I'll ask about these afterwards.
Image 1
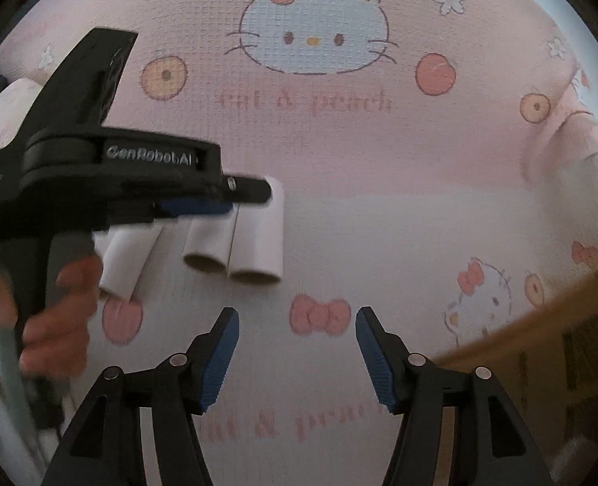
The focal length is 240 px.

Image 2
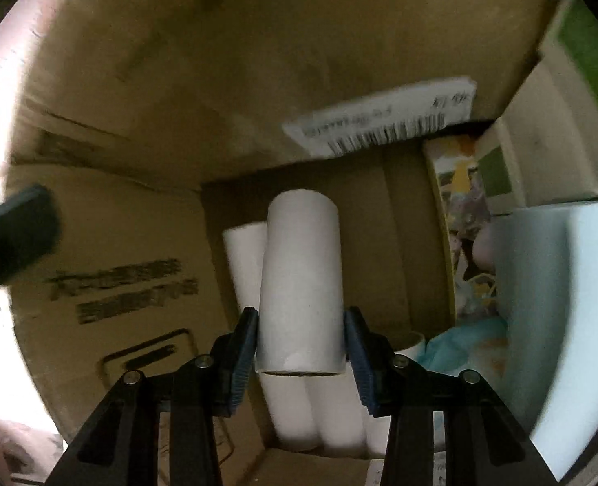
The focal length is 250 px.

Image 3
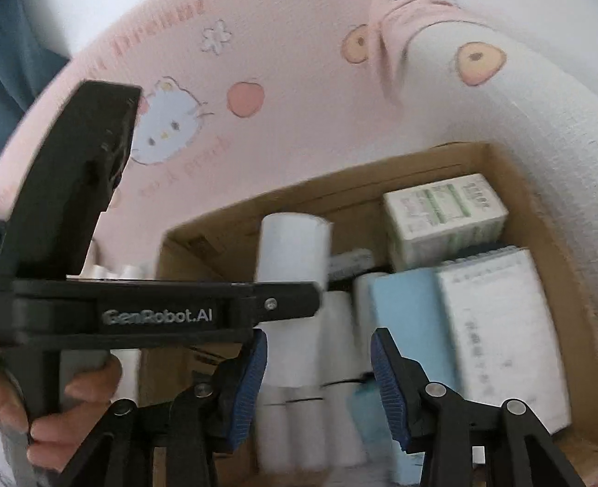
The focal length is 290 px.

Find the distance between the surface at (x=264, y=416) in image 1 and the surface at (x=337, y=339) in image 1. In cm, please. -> 9.3 cm
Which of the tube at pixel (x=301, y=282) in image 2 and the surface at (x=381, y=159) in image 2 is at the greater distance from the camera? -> the surface at (x=381, y=159) in image 2
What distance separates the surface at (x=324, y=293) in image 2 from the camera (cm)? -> 10.7 cm
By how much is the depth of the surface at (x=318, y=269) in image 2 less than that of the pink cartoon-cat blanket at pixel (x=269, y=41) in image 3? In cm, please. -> 25.5 cm
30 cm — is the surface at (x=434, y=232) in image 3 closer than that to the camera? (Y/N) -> Y
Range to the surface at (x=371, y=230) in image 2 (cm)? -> 14.3 cm
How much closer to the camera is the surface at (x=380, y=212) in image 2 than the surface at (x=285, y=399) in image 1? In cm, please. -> 3.3 cm
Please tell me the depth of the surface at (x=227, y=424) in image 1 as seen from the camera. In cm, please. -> 16.4 cm
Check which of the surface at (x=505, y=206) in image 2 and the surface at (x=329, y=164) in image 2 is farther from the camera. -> the surface at (x=329, y=164) in image 2
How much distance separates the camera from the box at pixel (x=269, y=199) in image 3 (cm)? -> 21.8 cm
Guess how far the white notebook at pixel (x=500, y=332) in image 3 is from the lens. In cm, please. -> 13.7 cm
